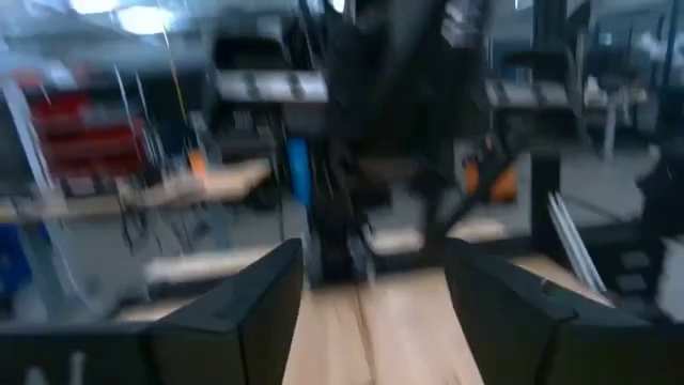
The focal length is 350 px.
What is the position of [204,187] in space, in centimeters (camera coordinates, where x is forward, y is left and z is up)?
(191.8, 77.7, 4.5)

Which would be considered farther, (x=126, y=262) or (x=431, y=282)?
(x=126, y=262)

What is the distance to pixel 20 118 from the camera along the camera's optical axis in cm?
366.8

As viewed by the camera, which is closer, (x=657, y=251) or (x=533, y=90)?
(x=533, y=90)

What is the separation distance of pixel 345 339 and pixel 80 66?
4.665 m

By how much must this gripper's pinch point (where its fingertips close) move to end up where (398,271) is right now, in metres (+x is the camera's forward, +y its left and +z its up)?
(0.503, -0.084, -0.114)

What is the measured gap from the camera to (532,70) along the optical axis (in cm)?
19.3

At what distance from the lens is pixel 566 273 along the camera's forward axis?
553mm

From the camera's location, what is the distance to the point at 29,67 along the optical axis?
3.631m

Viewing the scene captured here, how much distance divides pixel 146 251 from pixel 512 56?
6.709ft

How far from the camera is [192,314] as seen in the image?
6.2cm

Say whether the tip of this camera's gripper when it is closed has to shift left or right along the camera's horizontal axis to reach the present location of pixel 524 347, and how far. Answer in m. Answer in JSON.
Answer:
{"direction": "right", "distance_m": 0.025}

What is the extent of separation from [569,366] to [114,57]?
15.779 ft

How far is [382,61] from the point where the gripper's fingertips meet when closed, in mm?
75

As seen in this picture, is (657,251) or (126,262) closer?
(657,251)

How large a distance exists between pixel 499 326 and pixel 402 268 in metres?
0.552

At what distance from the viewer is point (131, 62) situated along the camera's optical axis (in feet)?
12.597

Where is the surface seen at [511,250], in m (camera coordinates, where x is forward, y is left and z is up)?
(0.622, -0.301, -0.099)

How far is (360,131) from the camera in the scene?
0.500 ft

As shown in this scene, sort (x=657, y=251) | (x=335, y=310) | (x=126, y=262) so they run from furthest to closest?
(x=126, y=262) > (x=657, y=251) > (x=335, y=310)

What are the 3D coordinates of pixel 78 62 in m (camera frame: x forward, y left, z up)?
(3.738, 2.905, 1.453)

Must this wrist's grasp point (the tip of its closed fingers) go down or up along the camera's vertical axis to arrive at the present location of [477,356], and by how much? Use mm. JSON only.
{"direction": "down", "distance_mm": 21}

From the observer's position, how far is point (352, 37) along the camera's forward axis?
0.479 feet

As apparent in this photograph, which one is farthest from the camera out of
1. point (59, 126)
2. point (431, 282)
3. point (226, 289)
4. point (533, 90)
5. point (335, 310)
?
point (59, 126)

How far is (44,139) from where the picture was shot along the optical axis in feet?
12.491

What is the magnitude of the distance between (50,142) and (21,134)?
9.73 inches

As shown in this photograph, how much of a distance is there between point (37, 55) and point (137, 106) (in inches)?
41.33
